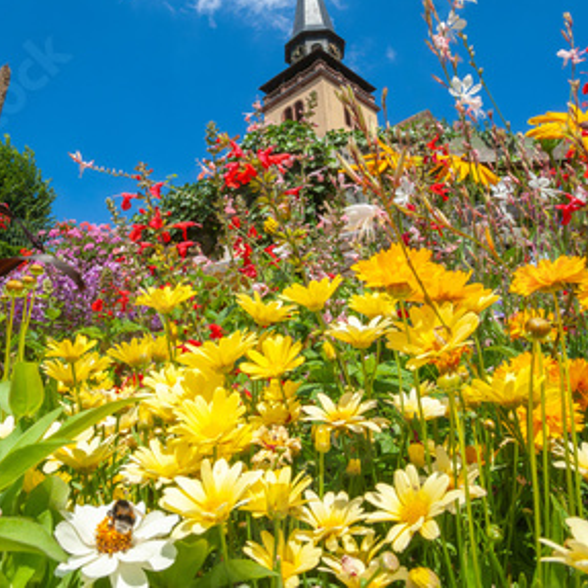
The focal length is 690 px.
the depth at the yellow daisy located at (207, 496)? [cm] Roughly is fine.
around 40 centimeters

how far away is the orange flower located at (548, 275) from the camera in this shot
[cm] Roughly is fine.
around 44 centimeters

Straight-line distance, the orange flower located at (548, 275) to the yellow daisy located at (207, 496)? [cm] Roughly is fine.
around 25 centimeters

